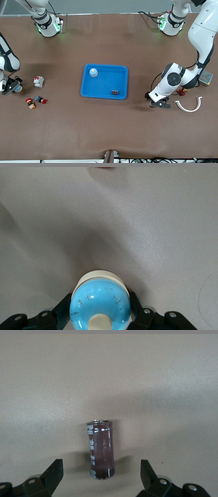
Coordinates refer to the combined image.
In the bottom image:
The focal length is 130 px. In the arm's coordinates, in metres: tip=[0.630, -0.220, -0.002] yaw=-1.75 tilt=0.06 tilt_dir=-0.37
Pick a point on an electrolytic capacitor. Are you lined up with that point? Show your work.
Electrolytic capacitor: pixel (100, 450)
Going straight down, the gripper lands at: (101, 466)
Error right in the picture ≈ 0.001 m
Error up in the picture ≈ 0.028 m
Picture right, in the arm's axes = (cos(yaw), sin(yaw)) = (cos(-1.75), sin(-1.75)) = (-0.178, -0.984)
Picture up, in the arm's axes = (-sin(yaw), cos(yaw)) = (0.984, -0.178)
Move = error right · picture right + error up · picture up = 0.001 · (-0.178, -0.984) + 0.028 · (0.984, -0.178) = (0.027, -0.006) m
New position = tip + move = (0.630, -0.220) + (0.027, -0.006) = (0.657, -0.226) m
Distance to move = √(0.027² + (-0.006)²) = 0.028 m
Lined up (within 0.02 m)? 0.028 ≥ 0.02, so no
